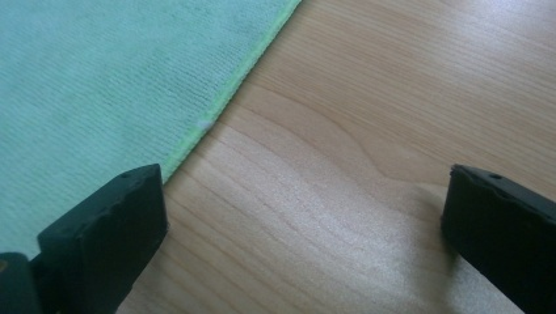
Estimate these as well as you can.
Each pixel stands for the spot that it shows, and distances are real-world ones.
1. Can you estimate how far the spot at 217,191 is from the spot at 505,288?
8.7 centimeters.
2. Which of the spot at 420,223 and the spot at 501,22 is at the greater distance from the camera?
The spot at 501,22.
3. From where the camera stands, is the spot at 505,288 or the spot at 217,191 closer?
The spot at 505,288.
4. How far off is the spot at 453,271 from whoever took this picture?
9.0 centimeters.
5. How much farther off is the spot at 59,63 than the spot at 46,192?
2.9 centimeters.
